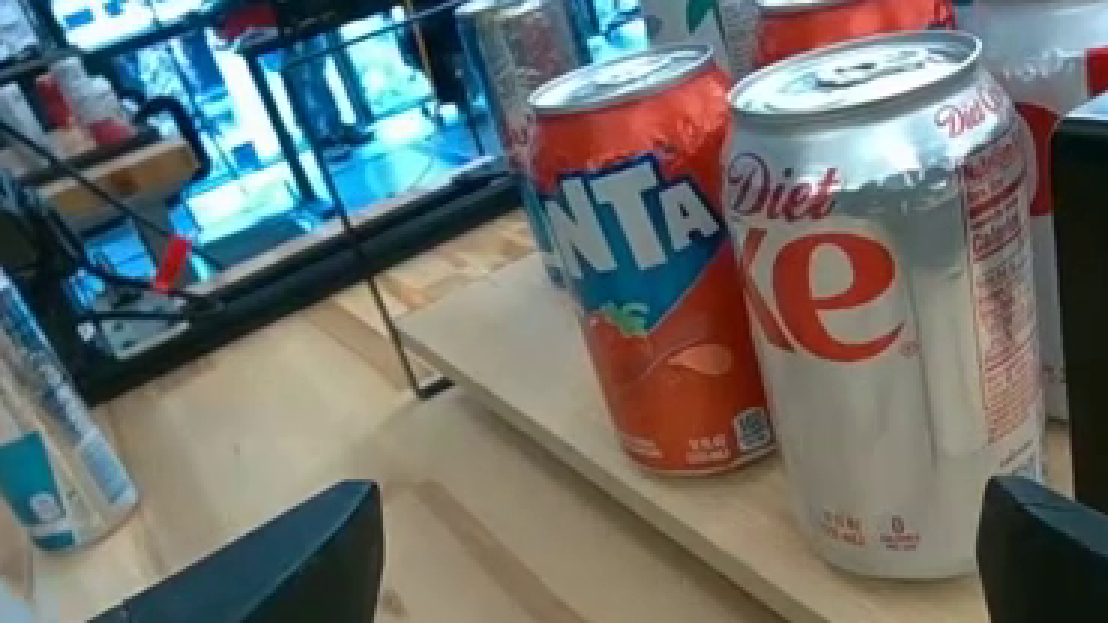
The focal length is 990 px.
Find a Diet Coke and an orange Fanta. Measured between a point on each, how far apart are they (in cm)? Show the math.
Diet Coke: pixel (881, 283), depth ≈ 20.4 cm
Orange Fanta: pixel (657, 253), depth ≈ 27.3 cm
Offset in the image plane ≈ 4.5 cm
Depth offset = 27.3 − 20.4 = 6.9 cm
Distance = √(offset in the image plane² + depth offset²) = √(4.5² + 6.9²) = 8.2 cm
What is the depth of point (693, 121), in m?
0.260
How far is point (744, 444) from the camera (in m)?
0.309
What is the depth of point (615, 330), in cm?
29.6
